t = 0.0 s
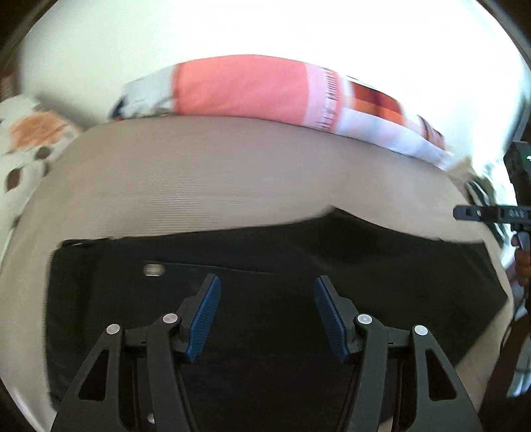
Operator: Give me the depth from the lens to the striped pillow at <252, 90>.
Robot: 0.361 metres
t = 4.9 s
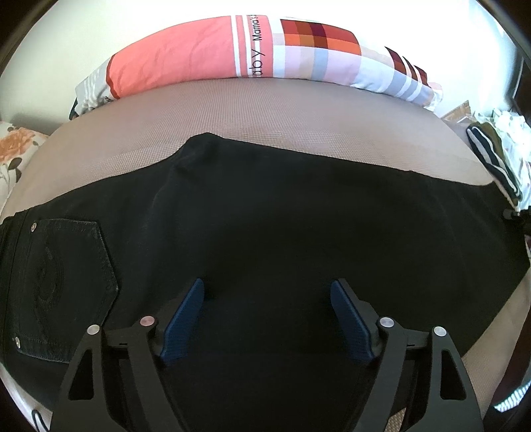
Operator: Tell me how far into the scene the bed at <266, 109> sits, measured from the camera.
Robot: 0.253 metres
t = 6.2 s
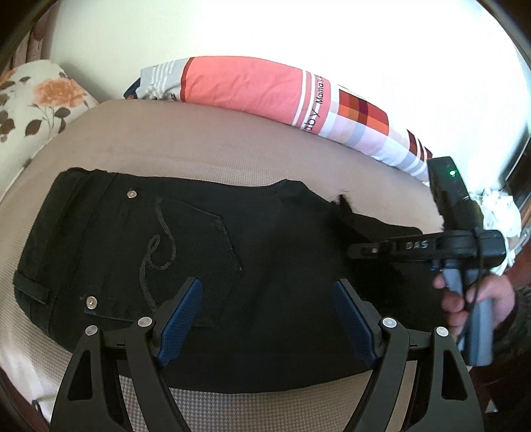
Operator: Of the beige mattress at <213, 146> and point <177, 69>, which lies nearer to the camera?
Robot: The beige mattress at <213, 146>
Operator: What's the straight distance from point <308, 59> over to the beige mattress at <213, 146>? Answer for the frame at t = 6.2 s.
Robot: 0.380 metres
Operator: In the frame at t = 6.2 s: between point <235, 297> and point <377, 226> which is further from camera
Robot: Point <377, 226>
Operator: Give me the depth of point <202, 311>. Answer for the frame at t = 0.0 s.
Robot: 0.083 metres
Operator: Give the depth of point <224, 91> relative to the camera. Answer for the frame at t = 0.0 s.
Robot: 0.357 metres
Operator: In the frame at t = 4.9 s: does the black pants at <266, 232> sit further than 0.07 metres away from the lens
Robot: Yep
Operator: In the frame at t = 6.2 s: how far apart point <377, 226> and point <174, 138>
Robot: 0.364 metres
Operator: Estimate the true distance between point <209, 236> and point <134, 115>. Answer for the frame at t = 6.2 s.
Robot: 0.358 metres
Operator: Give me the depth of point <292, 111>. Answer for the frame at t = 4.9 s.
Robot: 0.257 metres
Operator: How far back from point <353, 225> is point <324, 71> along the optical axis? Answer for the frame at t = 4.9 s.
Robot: 0.187 metres
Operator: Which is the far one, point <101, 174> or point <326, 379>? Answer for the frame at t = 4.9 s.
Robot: Point <101, 174>
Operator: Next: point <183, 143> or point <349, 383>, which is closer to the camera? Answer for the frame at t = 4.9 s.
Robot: Point <349, 383>
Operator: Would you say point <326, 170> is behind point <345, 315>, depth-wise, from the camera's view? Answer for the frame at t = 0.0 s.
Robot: Yep
